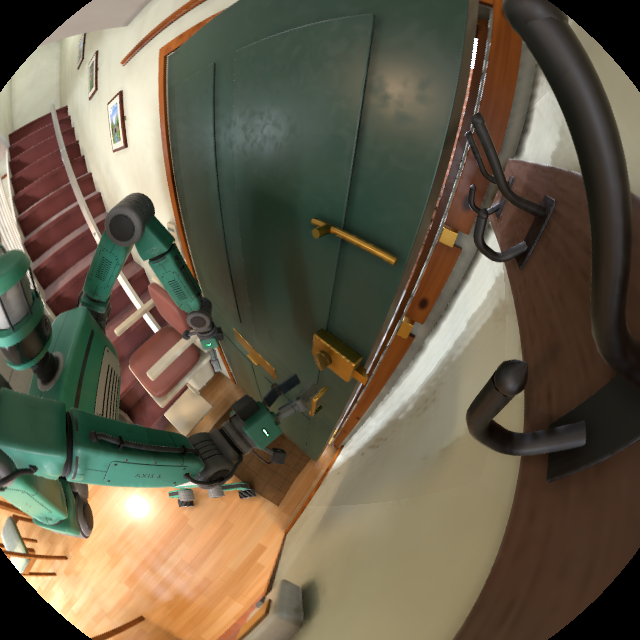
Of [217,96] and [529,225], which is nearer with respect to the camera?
[529,225]

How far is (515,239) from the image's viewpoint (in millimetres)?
144

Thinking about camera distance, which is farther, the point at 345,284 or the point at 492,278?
the point at 345,284

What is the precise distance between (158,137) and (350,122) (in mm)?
838

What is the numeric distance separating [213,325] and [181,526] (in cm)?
149.3

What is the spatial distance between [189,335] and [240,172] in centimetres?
53.1

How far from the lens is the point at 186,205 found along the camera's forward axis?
672 mm

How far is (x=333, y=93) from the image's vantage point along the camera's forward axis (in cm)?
18.7

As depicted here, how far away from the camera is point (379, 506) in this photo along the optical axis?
20.5cm

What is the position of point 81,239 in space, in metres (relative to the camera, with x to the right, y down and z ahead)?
(-1.846, -0.623, 1.084)

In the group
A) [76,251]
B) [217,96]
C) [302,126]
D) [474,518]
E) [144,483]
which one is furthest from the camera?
[76,251]

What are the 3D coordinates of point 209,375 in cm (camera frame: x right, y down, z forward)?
(-73.4, 36.9, 142.7)

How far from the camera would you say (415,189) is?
21.1 centimetres

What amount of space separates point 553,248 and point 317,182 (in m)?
0.28

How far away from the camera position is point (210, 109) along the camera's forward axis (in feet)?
1.06

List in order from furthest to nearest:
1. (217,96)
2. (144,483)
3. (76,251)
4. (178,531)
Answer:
(76,251), (178,531), (217,96), (144,483)

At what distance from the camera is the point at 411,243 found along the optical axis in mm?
251

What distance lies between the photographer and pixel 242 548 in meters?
0.93

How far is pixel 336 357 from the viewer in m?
0.44

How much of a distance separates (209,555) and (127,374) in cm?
135.1

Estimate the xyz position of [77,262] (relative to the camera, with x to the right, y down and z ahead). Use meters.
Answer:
(-1.917, -0.455, 1.123)

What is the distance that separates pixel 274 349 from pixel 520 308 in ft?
2.18
